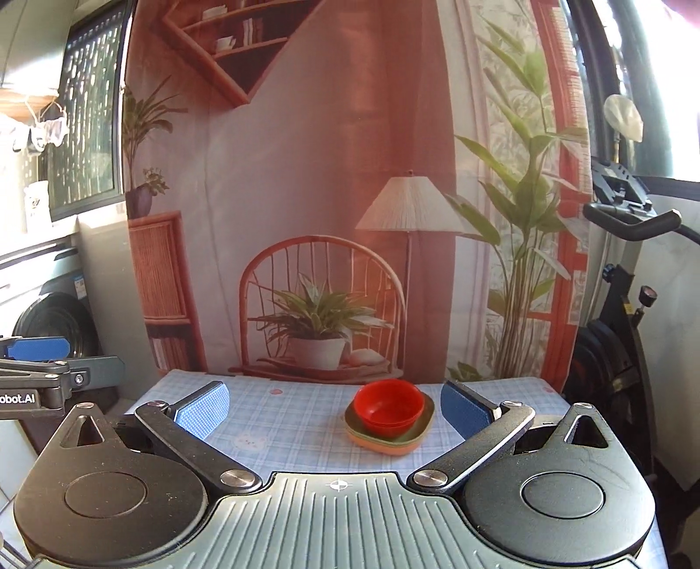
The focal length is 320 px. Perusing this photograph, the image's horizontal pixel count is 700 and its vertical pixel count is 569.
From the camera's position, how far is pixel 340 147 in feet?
2.18

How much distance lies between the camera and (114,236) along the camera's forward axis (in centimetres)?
119.3

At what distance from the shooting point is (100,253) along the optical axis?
1.23 metres

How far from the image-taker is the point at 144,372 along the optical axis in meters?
1.41

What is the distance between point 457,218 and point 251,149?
1.641 ft

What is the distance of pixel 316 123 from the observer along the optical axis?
2.139 ft

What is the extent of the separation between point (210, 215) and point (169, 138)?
0.25 meters

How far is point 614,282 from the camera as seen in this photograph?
26.11 inches

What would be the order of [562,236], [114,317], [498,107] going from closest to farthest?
[498,107] → [562,236] → [114,317]

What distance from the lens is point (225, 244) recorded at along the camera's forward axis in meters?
0.77

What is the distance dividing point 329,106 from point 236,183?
281 mm

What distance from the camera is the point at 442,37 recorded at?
54.2cm

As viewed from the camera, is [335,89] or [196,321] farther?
[196,321]

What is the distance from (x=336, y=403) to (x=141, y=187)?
2.449 feet

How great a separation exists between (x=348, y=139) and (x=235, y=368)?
665mm

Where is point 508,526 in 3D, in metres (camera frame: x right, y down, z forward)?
(0.029, 0.037, 0.039)

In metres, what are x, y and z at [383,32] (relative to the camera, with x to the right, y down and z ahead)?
(0.112, -0.628, 0.556)

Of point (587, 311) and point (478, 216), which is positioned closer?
point (478, 216)

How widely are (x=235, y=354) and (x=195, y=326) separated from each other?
135 mm

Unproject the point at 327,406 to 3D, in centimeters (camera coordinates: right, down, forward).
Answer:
(-1.4, 20.9, 65.4)

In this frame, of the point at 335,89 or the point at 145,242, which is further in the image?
the point at 145,242

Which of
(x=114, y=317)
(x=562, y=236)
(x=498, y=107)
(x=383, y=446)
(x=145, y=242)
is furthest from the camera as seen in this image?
(x=114, y=317)

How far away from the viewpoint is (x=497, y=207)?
66.7cm
